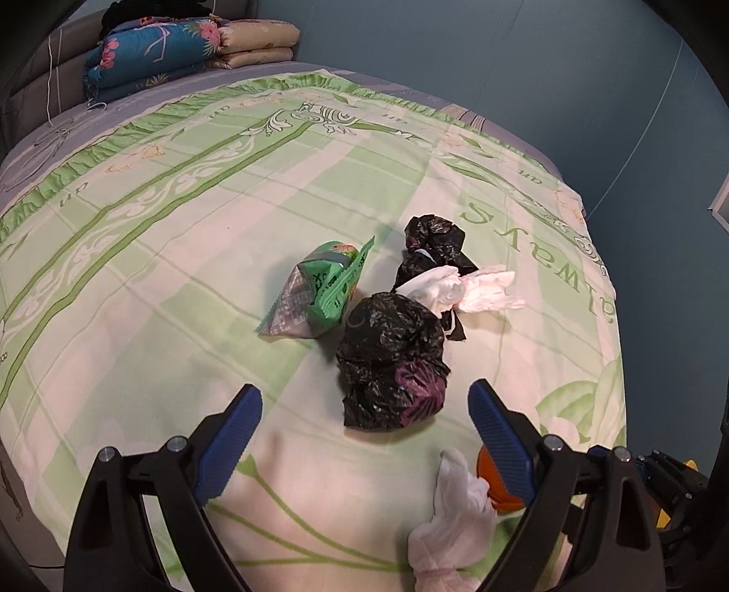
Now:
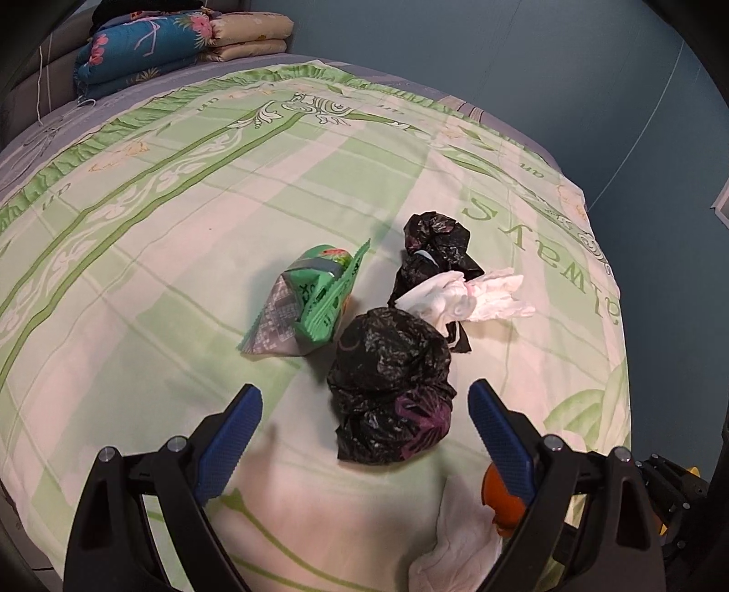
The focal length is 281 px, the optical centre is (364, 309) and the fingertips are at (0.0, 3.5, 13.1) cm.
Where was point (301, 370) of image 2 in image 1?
[313, 350]
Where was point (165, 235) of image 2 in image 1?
[185, 233]
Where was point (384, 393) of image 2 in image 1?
[385, 364]
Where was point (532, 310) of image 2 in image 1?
[522, 303]
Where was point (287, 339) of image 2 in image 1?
[300, 323]
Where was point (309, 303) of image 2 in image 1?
[322, 288]
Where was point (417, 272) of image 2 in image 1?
[415, 267]
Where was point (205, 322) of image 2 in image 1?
[225, 308]
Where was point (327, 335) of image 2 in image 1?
[337, 316]
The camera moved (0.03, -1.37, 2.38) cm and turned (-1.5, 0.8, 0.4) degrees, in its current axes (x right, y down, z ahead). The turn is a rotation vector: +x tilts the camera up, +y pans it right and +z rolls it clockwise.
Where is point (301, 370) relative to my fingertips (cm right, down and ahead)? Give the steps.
Same point in image 1: (313, 350)
Lens distortion: small
Corrected for the turn = (313, 350) rotated by (1.5, -0.8, -0.4) degrees = (309, 343)
Shift in y = 343 - 370 = -27 px
Pixels from centre = 343 - 309 = 34 px
Depth = (focal length * move down - pixels from centre * move ahead) / shift = (281 * (-1.37) - 34 * 2.38) / (-27) = (-384.97 - 80.92) / (-27) = -465.89 / (-27) = 17.3 cm
Right of the camera ~ -4.0 cm
Down from the camera ~ 3.9 cm
Offset = (right, down, depth) - fingertips = (-4.0, 3.9, 17.3) - (0.0, 3.5, 13.1) = (-4.0, 0.4, 4.2) cm
Would the fingertips close on that exact spot? no
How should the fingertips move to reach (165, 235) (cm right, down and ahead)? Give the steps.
Same point in image 1: (185, 233)
Lens distortion: too large to triangulate
Depth ~ 20.1 cm
Right of the camera ~ -18.1 cm
Down from the camera ~ -6.7 cm
Offset = (right, down, depth) - fingertips = (-18.1, -6.7, 20.1) - (0.0, 3.5, 13.1) = (-18.1, -10.2, 7.0) cm
Would the fingertips close on that exact spot? no
